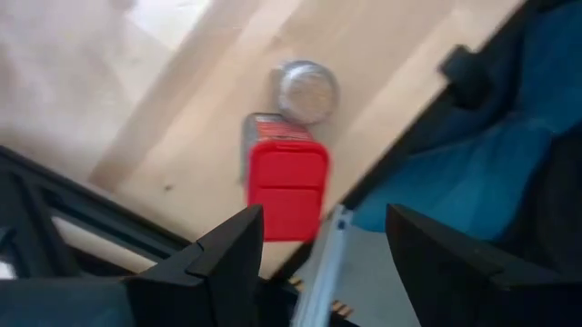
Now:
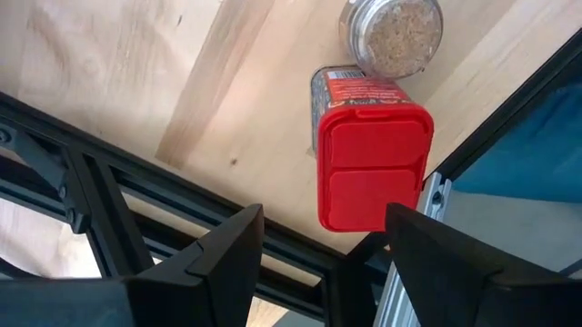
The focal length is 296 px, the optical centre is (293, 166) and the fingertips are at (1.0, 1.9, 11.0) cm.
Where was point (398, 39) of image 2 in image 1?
[308, 97]
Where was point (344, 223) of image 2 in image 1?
[272, 233]
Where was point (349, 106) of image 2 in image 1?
[272, 140]
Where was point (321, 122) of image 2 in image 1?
[250, 151]
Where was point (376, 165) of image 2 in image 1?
[291, 185]
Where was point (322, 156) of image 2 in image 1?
[251, 177]
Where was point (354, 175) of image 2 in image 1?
[276, 192]
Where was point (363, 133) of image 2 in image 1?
[282, 160]
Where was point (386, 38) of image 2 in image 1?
[300, 96]
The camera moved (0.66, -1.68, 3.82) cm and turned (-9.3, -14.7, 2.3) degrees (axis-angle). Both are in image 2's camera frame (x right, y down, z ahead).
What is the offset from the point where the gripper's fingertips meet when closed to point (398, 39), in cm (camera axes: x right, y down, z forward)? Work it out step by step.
Match in image 1: (308, 97)
Lens distortion: small, but there's too little parallax to triangulate reliably
Estimated depth: about 12.1 cm
Right of the camera = (x - centre x) * depth / focal length = (398 - 293) * 12.1 / 296 = 4.3 cm
Down from the camera = (y - centre y) * depth / focal length = (39 - 166) * 12.1 / 296 = -5.2 cm
Offset = (right, down, depth) - fingertips = (4.3, -5.2, 12.1) - (1.0, 1.9, 11.0) = (3.3, -7.1, 1.1) cm
Between the fingers? no
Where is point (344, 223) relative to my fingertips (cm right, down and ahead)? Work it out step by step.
Match in image 1: (272, 233)
Lens distortion: small
Without the rotation = (272, 233) rotated by (9.3, 14.7, -2.3) degrees = (350, 184)
Shift in y = 184 - 223 = -39 px
Pixels from centre = 184 - 166 = 18 px
Depth = (focal length * move down - pixels from centre * move ahead) / shift = (296 * (-1.68) - 18 * 3.82) / (-39) = (-497.28 - 68.76) / (-39) = -566.04 / (-39) = 14.5 cm
Right of the camera = (x - centre x) * depth / focal length = (344 - 293) * 14.5 / 296 = 2.5 cm
Down from the camera = (y - centre y) * depth / focal length = (223 - 166) * 14.5 / 296 = 2.8 cm
Offset = (right, down, depth) - fingertips = (2.5, 2.8, 14.5) - (1.0, 1.9, 11.0) = (1.5, 0.9, 3.5) cm
Between the fingers? no
